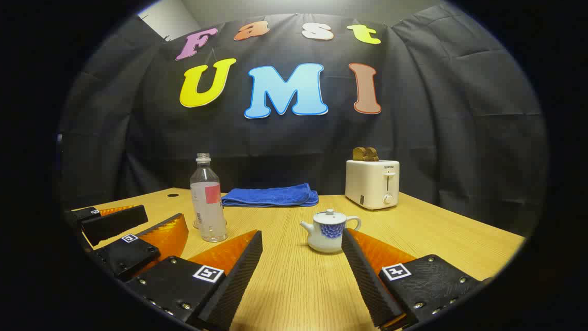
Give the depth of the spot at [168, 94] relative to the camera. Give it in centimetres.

Roughly 61.0 centimetres from the viewpoint.

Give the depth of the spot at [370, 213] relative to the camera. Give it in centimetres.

Roughly 41.9 centimetres from the viewpoint.

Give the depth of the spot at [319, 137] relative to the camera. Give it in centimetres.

Roughly 64.8 centimetres from the viewpoint.

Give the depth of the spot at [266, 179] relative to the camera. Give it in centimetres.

Roughly 66.6 centimetres from the viewpoint.

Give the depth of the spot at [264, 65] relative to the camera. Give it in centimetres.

Roughly 64.3 centimetres from the viewpoint.

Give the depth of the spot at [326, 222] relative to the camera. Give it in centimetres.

Roughly 23.5 centimetres from the viewpoint.

